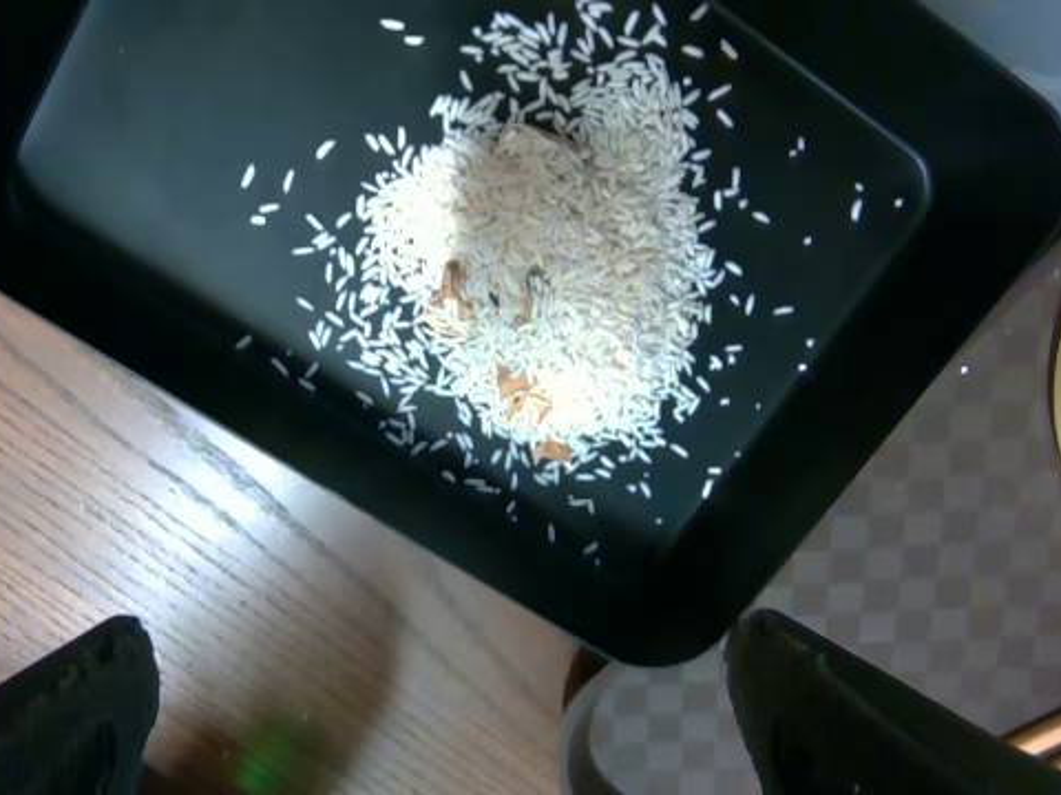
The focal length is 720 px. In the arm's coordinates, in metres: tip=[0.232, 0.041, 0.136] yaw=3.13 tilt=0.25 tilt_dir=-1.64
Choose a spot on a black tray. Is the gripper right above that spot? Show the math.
Black tray: at (74, 131)
Spot straight below the gripper: (428, 409)
Offset right in the image ~ -0.109 m
Offset up in the image ~ 0.087 m
Image right, in the arm's axes = (cos(yaw), sin(yaw)) = (cos(3.13), sin(3.13)) = (-1.000, 0.012)
Image up, in the arm's axes = (-sin(yaw), cos(yaw)) = (-0.012, -1.000)
Move = offset right * image right + offset up * image up = -0.109 * (-1.000, 0.012) + 0.087 * (-0.012, -1.000) = (0.108, -0.088) m
Target = tip + move = (0.232, 0.041) + (0.108, -0.088) = (0.340, -0.047) m
Distance to move = sqrt(0.108**2 + (-0.088)**2) = 0.139 m
Lined up (within 0.02 m)? 0.139 >= 0.02, so no
